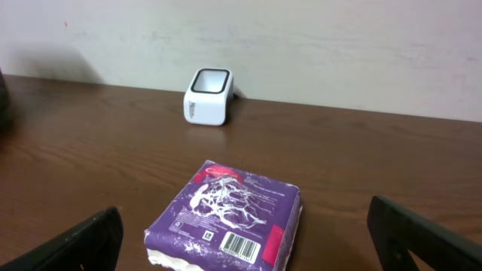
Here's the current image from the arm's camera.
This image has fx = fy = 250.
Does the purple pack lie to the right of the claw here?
no

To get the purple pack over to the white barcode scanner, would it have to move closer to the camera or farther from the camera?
farther

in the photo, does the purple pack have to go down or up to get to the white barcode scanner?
up

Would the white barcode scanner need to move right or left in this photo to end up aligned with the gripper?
right

